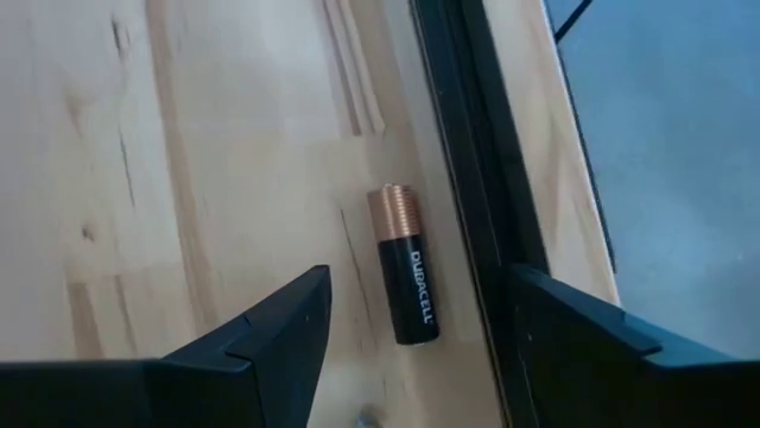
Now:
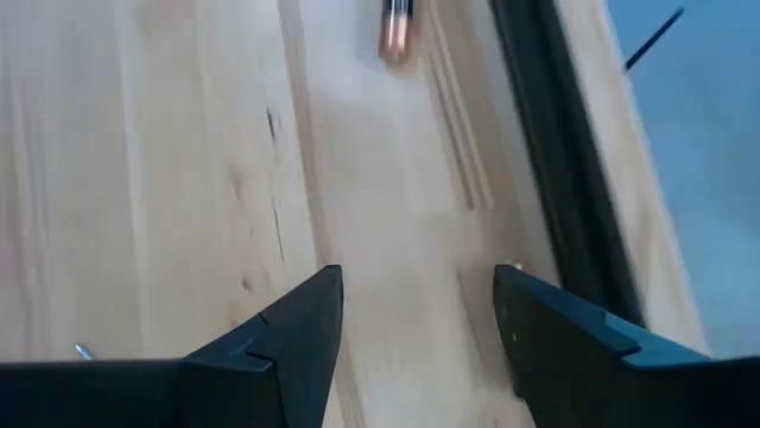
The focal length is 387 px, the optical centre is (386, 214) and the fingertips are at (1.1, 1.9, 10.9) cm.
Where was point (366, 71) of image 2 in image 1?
out of view
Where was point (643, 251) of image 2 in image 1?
[551, 182]
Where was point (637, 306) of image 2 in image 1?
[543, 251]
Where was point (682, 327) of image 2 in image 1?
[594, 277]
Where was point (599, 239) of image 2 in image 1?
[495, 159]
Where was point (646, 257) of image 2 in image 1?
[554, 186]
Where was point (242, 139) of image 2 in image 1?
[80, 54]
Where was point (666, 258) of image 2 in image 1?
[578, 187]
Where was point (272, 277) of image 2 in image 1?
[119, 224]
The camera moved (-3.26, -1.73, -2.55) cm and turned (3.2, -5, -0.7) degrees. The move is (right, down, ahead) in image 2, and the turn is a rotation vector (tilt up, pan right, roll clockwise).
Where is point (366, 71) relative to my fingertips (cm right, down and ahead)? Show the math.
Same point in image 1: out of view, so can't triangulate
Depth by eye: about 17.4 cm
Right of the camera = (x - centre x) * depth / focal length = (366 - 386) * 17.4 / 387 = -0.9 cm
Down from the camera = (y - centre y) * depth / focal length = (71 - 214) * 17.4 / 387 = -6.4 cm
From the fingertips = (right, down, depth) - fingertips = (-0.9, -6.4, 17.4) - (1.1, 1.9, 10.9) = (-2.0, -8.3, 6.5) cm
If I closed now, would that point be between the fingertips? no
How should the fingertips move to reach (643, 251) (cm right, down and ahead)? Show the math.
Same point in image 1: (551, 182)
Lens distortion: small
With the camera's turn undone = (551, 182) rotated by (-3.2, 5, 0.7) degrees = (592, 205)
Parallax in x = 592 - 643 = -51 px
Pixels from centre = 592 - 386 = 206 px
Depth = (focal length * move right - pixels from centre * move ahead) / parallax = (387 * (-3.26) - 206 * (-2.55)) / (-51) = (-1261.62 - (-525.3)) / (-51) = -736.32 / (-51) = 14.4 cm
Right of the camera = (x - centre x) * depth / focal length = (643 - 386) * 14.4 / 387 = 9.6 cm
Down from the camera = (y - centre y) * depth / focal length = (251 - 214) * 14.4 / 387 = 1.4 cm
From the fingertips = (right, down, depth) - fingertips = (9.6, 1.4, 14.4) - (1.1, 1.9, 10.9) = (8.5, -0.5, 3.5) cm
If I closed now, would that point be between the fingertips? no
